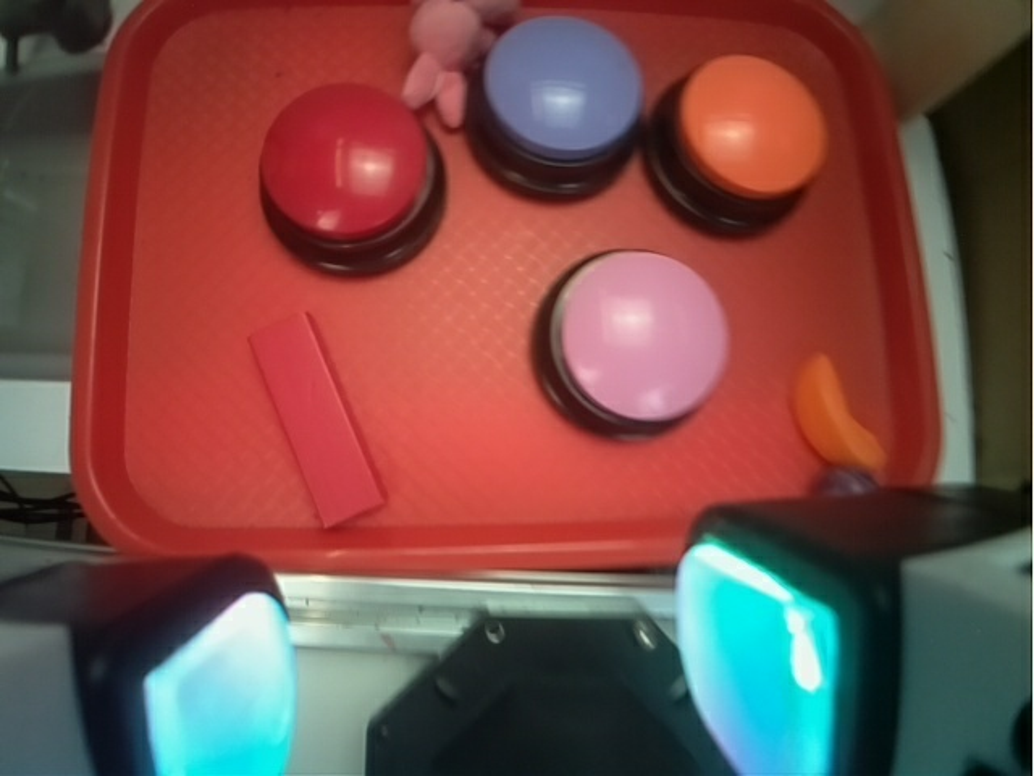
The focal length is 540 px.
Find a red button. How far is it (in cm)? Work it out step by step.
Position in the image: (349, 167)
Edges: (260, 164), (430, 164)
Size in the image = 430 − 260 = 170 px
True size ≈ 7.7 cm
Distance = focal length × true size / size in the image = 540 × 7.7 / 170 = 24.5 cm
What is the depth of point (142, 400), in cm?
24.6
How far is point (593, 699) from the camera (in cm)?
21.1
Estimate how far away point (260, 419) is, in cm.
24.8
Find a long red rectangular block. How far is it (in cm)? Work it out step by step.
Position in the image: (315, 419)
Edges: (277, 322), (354, 515)
Size in the image = √((354 − 277)² + (515 − 322)²) = 208 px
True size ≈ 9.6 cm
Distance = focal length × true size / size in the image = 540 × 9.6 / 208 = 24.9 cm
